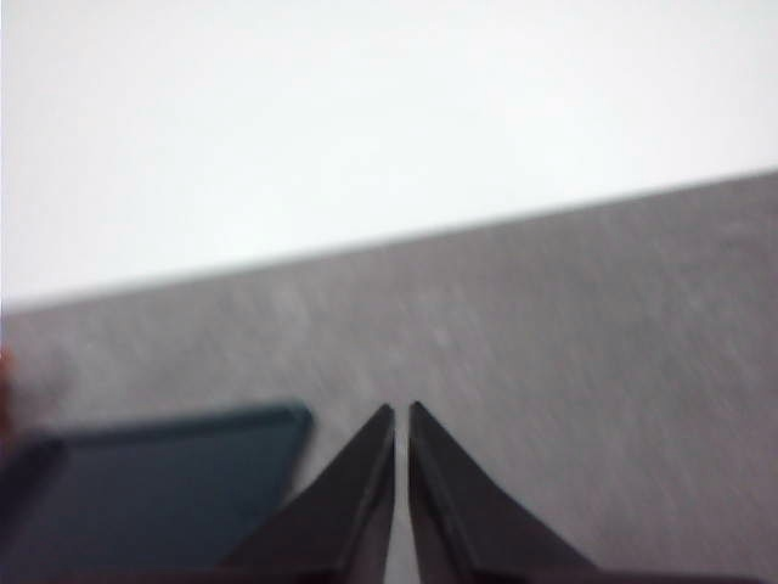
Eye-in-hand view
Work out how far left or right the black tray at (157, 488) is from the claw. 16.7 cm left or so.
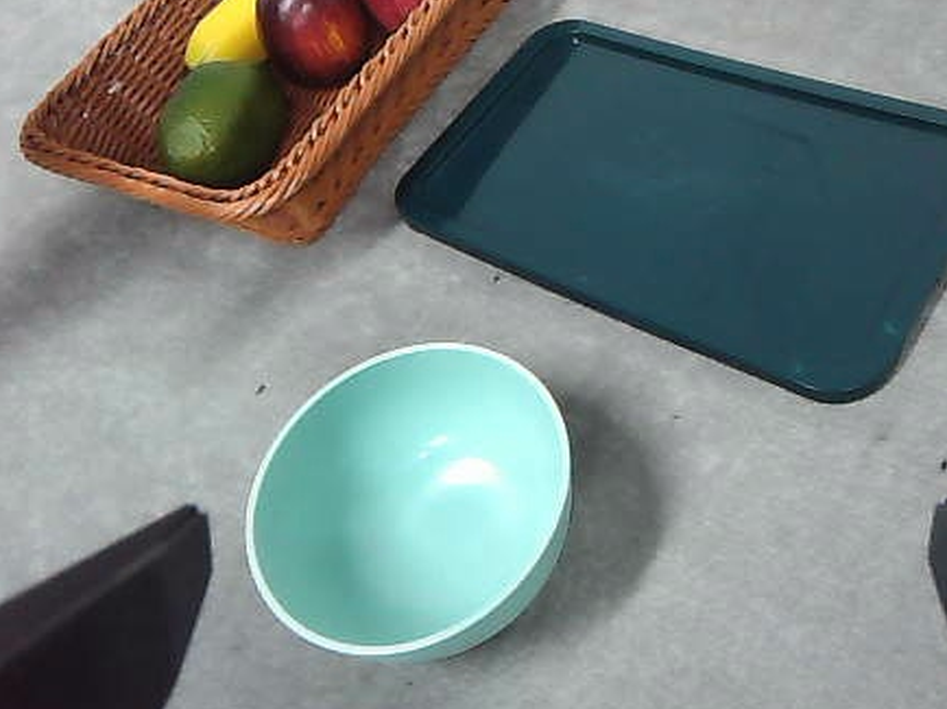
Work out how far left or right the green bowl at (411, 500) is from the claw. 6.5 cm left or so.
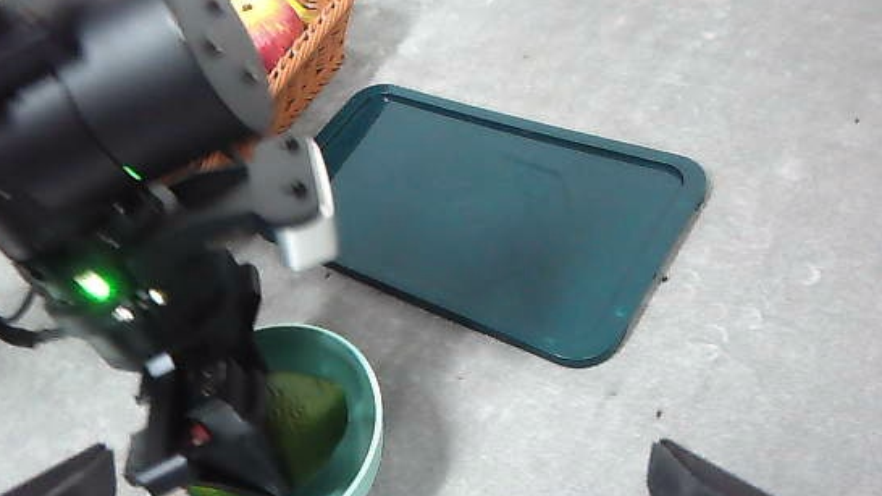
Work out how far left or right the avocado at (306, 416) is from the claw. 3.6 cm left or so.
